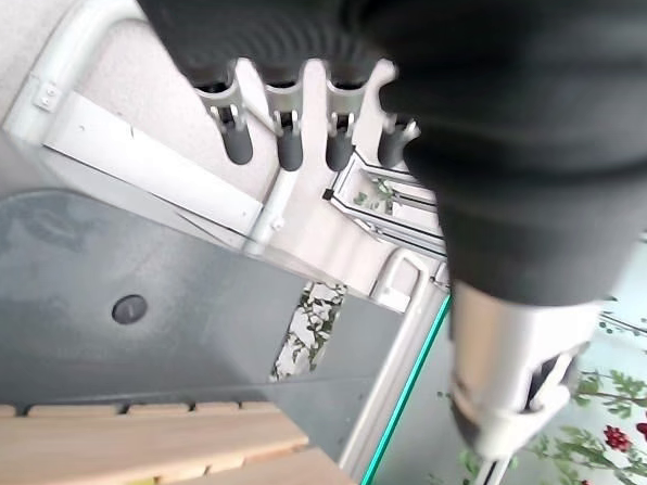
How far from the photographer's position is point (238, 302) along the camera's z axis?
332 millimetres

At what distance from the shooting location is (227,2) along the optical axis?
6.7 cm

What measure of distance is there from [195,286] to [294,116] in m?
0.19

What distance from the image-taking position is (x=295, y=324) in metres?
0.42

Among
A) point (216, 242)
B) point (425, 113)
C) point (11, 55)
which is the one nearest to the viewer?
point (425, 113)

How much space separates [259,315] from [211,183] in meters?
0.47

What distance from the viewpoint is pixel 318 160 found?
3.384 feet

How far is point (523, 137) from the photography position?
0.166ft

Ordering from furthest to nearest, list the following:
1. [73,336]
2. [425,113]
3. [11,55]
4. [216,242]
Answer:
[11,55] > [216,242] > [73,336] > [425,113]

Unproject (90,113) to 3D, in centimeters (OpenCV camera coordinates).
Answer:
(-37.2, -20.5, 55.6)

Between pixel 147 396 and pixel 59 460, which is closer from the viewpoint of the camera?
pixel 59 460

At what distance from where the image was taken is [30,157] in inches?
11.38

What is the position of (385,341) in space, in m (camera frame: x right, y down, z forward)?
(0.125, 0.201, 0.668)

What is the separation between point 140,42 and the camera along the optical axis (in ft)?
1.95

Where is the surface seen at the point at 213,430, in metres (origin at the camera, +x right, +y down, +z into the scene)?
(-0.099, 0.169, 0.293)

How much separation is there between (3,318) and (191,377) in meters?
0.16

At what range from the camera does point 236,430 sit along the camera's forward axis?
0.31 m

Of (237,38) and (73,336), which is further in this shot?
(73,336)

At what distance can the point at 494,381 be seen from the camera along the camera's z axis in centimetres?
7.1

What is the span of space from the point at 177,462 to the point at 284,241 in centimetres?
78.5

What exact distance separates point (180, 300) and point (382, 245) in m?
1.23

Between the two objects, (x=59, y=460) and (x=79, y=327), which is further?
(x=79, y=327)

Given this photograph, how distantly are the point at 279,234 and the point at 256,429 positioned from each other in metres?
0.68
